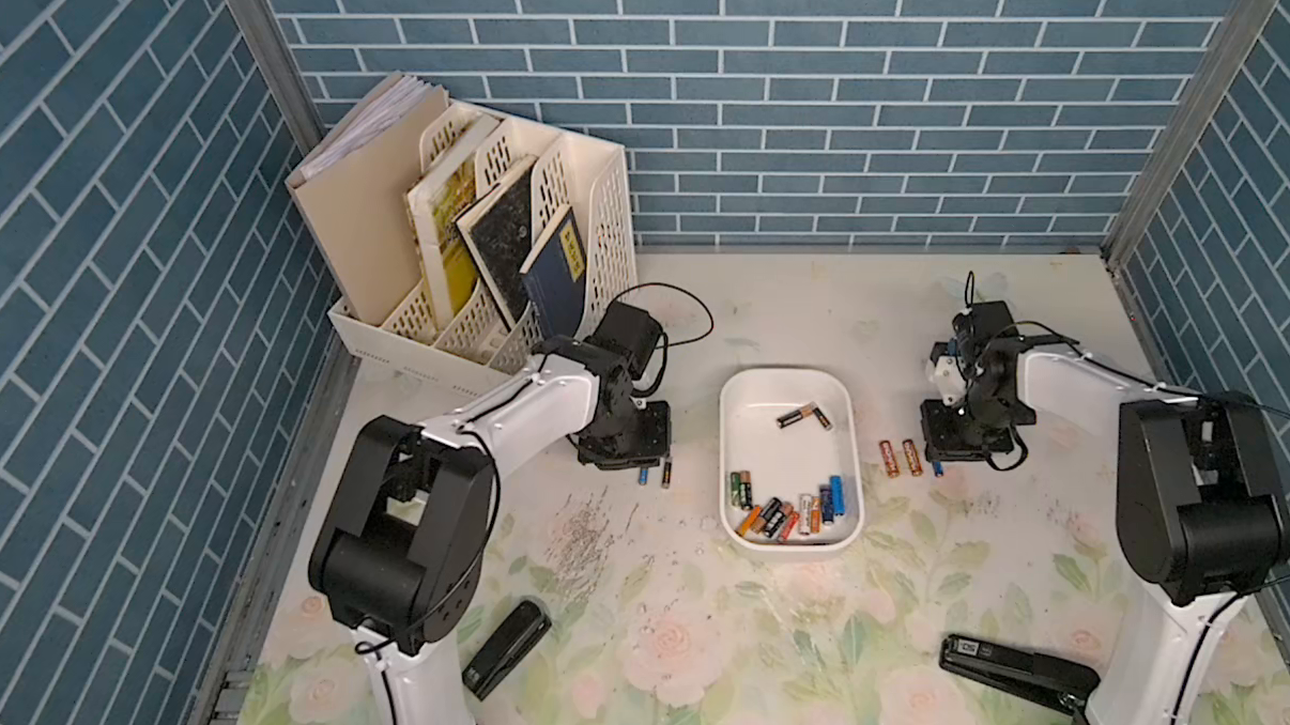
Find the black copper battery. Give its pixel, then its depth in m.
(789, 417), 1.028 m
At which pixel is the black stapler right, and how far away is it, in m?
(1060, 681), 0.800 m
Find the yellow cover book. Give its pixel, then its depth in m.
(447, 265), 0.996 m
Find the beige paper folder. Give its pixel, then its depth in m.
(352, 184), 0.906 m
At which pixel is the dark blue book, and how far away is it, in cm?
(558, 273), 105.5 cm
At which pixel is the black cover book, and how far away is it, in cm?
(496, 231), 99.3 cm
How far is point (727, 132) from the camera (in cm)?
109.9
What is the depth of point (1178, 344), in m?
1.131
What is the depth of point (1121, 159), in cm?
114.4
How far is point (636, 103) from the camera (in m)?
1.071
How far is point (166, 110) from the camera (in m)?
0.812
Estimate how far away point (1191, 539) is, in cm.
53.0
